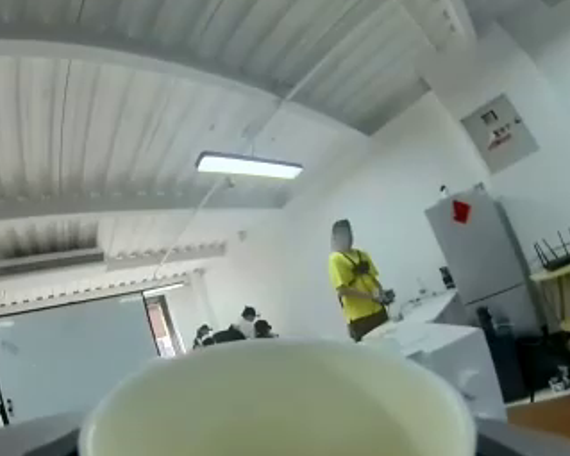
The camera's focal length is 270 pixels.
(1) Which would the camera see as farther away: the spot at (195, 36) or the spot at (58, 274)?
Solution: spot at (58, 274)
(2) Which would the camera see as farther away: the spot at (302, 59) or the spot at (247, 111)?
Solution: spot at (247, 111)
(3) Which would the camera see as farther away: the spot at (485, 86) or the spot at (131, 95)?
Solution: spot at (485, 86)
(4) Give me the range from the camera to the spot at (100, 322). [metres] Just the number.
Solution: 1.68
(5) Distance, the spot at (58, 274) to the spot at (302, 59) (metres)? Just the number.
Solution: 3.62
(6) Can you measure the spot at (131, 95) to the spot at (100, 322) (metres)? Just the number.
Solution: 1.67
